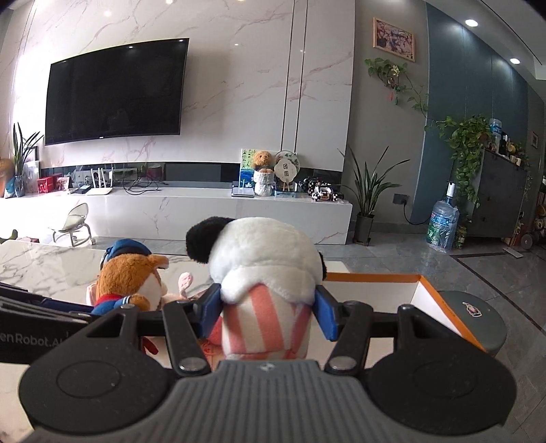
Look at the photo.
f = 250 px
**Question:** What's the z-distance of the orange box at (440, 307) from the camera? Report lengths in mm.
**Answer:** Looks like 319 millimeters.

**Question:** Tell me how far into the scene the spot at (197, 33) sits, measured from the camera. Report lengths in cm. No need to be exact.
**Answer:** Depth: 135 centimeters.

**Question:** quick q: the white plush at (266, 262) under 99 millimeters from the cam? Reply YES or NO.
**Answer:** NO

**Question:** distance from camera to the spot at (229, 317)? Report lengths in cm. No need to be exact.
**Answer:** That's 12 centimeters.

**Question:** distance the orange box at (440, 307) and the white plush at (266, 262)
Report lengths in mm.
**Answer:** About 346 millimeters.

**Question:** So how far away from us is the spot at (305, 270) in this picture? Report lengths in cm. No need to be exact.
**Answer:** The camera is 13 centimeters from the spot at (305, 270).

